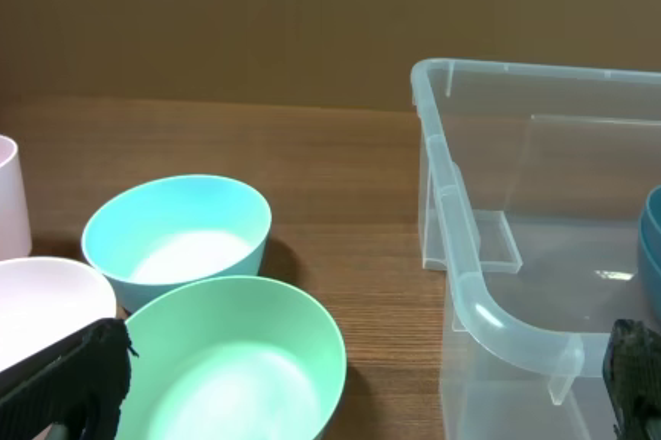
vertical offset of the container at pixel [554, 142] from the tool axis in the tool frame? The gripper should go 3.3 in down.
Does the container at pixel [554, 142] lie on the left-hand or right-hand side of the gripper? Looks like right.
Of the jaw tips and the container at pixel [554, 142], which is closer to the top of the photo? The container at pixel [554, 142] is nearer the top of the photo than the jaw tips.
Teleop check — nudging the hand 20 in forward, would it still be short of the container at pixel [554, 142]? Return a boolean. false
